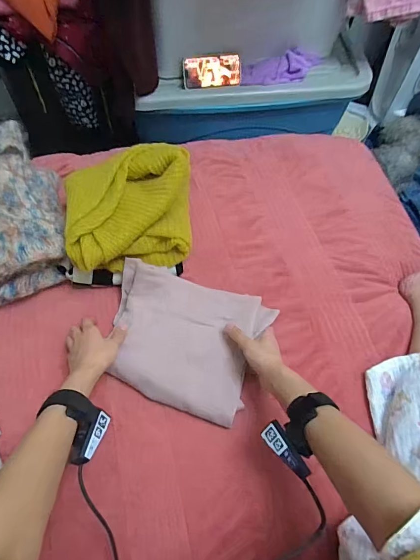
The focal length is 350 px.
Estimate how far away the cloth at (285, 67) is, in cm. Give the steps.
Opposite edges: (241, 73), (320, 61)
Real size across the view ≈ 22.8 cm
Size in pixels = √((320 - 241)² + (73 - 61)²) = 80 px
Depth = focal length · real size / size in pixels = 350 · 22.8 / 80 = 99.8 cm
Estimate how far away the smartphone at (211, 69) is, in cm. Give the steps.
Opposite edges: (182, 74), (240, 69)
Real size across the view ≈ 16.3 cm
Size in pixels = √((240 - 182)² + (74 - 69)²) = 58 px
Depth = focal length · real size / size in pixels = 350 · 16.3 / 58 = 98.4 cm
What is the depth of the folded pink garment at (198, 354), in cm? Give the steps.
Opposite edges: (124, 264), (274, 321)
Real size across the view ≈ 26.7 cm
Size in pixels = √((274 - 124)² + (321 - 264)²) = 160 px
Depth = focal length · real size / size in pixels = 350 · 26.7 / 160 = 58.4 cm
